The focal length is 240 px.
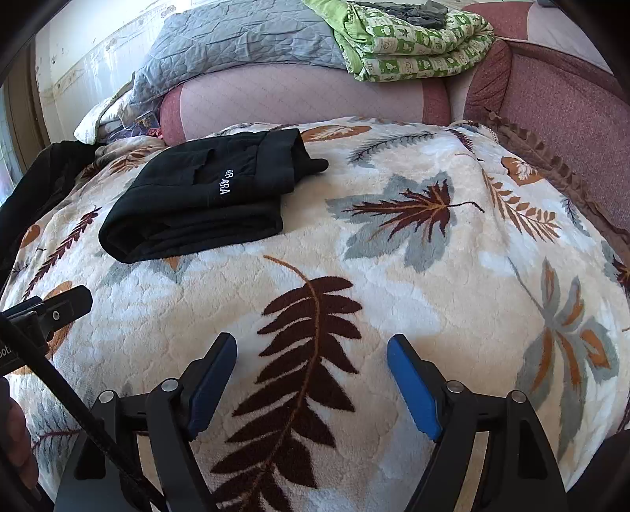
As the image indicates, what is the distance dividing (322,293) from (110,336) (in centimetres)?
15.6

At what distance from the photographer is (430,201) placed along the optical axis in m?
0.210

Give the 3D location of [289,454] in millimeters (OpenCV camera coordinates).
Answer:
(-9, 79, 82)

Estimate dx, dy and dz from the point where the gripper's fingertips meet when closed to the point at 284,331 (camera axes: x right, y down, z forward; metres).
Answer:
(-0.016, -0.003, 0.001)

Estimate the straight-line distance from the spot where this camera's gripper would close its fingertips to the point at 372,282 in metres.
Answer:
0.052

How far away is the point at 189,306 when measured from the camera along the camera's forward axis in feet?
0.477

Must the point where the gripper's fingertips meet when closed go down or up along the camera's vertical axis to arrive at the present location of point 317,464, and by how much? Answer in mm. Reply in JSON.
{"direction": "down", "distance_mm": 46}

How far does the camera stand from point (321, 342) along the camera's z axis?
0.408 ft

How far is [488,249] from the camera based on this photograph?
156mm

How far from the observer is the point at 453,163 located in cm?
23.7

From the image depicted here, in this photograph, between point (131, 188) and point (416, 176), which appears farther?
point (416, 176)

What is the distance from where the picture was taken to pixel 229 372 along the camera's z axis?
10.1 cm

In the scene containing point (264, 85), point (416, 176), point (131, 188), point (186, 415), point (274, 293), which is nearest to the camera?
point (186, 415)

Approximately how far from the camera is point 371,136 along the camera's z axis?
0.354 m

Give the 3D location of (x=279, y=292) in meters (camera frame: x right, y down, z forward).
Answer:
(-0.020, 0.014, 0.151)

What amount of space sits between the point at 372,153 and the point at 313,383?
29.9 centimetres

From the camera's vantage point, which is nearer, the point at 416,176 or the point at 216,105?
the point at 416,176

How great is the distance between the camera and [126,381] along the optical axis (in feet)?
0.334

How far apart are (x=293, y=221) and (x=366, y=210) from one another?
66 millimetres

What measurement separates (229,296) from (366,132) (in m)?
0.370

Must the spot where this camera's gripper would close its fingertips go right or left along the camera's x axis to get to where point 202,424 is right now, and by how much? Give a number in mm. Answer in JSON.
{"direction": "left", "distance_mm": 38}

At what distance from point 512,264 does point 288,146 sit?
23.9 cm

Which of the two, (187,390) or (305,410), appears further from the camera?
(305,410)

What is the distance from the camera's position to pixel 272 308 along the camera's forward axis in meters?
0.142

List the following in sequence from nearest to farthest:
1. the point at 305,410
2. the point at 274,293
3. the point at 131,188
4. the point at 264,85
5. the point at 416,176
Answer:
1. the point at 305,410
2. the point at 274,293
3. the point at 131,188
4. the point at 416,176
5. the point at 264,85

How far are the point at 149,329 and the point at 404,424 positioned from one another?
15.8 centimetres

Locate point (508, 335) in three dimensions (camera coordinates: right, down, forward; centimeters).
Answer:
(11.9, 4.0, 10.6)
